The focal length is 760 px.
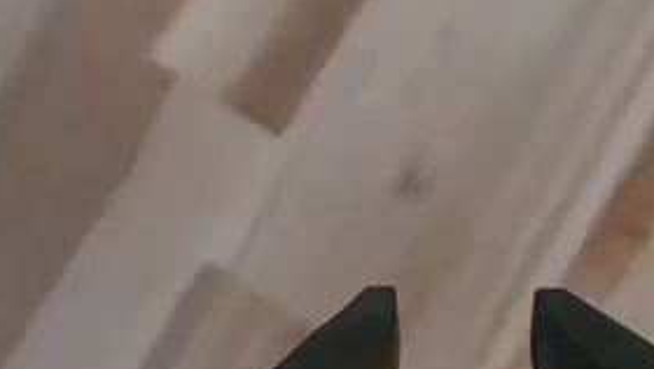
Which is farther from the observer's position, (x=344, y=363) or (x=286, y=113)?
(x=286, y=113)

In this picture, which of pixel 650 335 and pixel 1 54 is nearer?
pixel 650 335

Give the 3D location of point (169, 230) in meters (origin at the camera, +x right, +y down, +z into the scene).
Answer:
(-0.044, 0.013, 0.222)

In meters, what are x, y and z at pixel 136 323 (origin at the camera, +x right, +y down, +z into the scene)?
(-0.054, 0.040, 0.222)

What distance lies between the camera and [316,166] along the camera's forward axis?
0.719 feet

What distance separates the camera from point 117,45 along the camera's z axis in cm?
22.6

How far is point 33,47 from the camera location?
0.748 ft

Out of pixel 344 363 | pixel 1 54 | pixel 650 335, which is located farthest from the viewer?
pixel 1 54

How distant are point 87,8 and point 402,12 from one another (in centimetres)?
9.1

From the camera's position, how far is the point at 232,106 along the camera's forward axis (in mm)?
222

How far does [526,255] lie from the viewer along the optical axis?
213 mm

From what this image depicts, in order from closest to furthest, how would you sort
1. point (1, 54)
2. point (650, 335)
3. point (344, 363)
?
point (344, 363)
point (650, 335)
point (1, 54)

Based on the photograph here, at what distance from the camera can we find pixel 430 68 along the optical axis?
0.217 m

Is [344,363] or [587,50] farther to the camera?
[587,50]

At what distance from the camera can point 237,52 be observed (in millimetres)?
223

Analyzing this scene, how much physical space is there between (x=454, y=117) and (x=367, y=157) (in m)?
0.027

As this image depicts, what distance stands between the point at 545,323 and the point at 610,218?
0.415ft

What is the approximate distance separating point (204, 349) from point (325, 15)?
10.2 cm

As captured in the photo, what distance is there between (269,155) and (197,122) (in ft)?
0.075

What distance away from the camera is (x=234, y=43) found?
223 millimetres

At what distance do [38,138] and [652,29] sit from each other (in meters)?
0.181

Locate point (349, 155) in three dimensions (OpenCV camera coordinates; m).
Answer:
(0.007, -0.008, 0.219)

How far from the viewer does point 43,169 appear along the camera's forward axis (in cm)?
22.6
